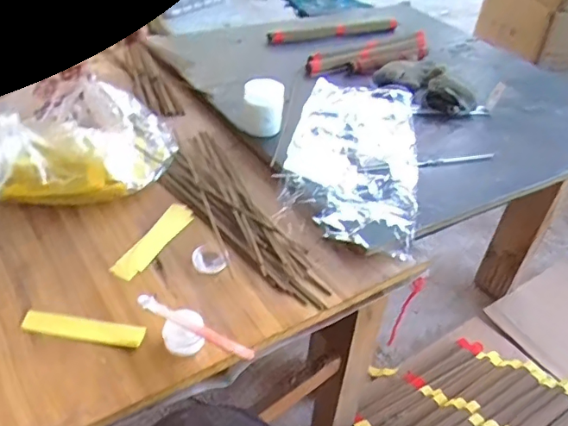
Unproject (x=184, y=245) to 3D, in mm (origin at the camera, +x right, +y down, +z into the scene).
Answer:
(-111, 36, 582)

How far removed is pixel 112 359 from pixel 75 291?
0.314ft

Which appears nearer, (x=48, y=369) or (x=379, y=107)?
(x=48, y=369)

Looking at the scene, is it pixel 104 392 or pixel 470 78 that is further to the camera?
pixel 470 78

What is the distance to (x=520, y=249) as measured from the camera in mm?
1071

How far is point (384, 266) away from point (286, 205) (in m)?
0.136

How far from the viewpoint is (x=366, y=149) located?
72.5 cm

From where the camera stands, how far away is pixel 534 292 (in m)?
1.097

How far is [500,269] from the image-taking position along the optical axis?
1123mm

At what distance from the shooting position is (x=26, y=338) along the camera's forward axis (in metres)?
0.470

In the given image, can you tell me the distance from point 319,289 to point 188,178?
23.4 cm

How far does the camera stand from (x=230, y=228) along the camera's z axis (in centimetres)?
60.2

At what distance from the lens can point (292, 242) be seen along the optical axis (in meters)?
0.591

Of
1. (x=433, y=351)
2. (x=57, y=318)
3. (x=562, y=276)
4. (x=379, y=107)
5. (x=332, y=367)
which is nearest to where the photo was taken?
(x=57, y=318)

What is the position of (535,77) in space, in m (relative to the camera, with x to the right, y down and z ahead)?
(0.498, -0.269, 1.031)

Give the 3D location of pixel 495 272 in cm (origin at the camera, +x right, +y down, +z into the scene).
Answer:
(45.8, 13.0, 113.2)

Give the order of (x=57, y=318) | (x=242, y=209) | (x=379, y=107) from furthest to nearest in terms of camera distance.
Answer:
1. (x=379, y=107)
2. (x=242, y=209)
3. (x=57, y=318)

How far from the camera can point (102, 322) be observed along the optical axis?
490mm

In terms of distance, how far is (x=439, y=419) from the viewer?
0.820m

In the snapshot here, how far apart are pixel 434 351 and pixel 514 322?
193 millimetres

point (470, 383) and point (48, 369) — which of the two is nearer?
point (48, 369)

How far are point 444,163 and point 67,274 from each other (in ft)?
1.688

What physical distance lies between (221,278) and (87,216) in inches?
7.42
